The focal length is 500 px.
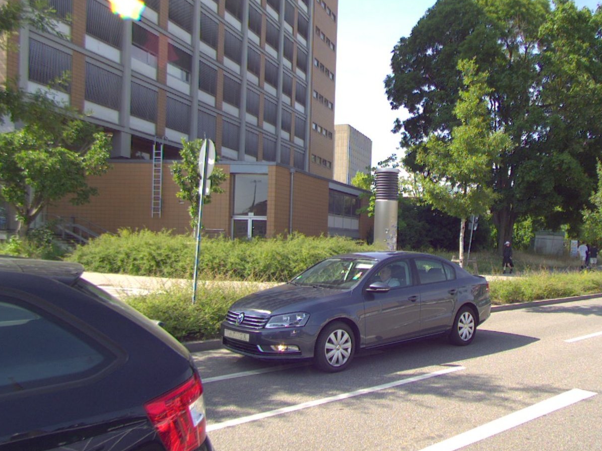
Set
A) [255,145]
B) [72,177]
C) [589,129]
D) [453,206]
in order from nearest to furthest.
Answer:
1. [453,206]
2. [72,177]
3. [589,129]
4. [255,145]

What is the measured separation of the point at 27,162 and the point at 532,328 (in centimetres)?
2148

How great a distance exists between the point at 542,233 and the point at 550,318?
39.1m

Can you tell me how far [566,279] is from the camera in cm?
1560

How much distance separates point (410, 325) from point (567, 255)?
41.0 meters

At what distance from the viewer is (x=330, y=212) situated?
3148 cm

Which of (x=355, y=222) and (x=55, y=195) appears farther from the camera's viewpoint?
(x=355, y=222)

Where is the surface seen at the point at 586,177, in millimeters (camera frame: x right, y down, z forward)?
(16700, -2721, 28097)

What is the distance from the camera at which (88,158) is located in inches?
937

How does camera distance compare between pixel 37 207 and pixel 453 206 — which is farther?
pixel 37 207

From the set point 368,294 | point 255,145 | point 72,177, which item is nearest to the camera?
point 368,294

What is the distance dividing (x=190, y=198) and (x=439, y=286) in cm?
1418

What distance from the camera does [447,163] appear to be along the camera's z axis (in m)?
12.8

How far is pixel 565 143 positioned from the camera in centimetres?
3199

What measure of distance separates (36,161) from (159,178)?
5.84 metres

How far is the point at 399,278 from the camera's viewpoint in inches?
285

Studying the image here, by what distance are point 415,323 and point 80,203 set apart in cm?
2085

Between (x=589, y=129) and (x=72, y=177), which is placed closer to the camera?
(x=72, y=177)

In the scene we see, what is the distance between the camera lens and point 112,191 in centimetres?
2818

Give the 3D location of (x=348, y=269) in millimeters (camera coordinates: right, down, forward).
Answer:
(773, 676, 8018)

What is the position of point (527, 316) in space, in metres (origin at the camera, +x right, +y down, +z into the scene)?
(5.12, 1.99, 10.82)

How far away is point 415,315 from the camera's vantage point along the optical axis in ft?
22.5

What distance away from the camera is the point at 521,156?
31.5 metres
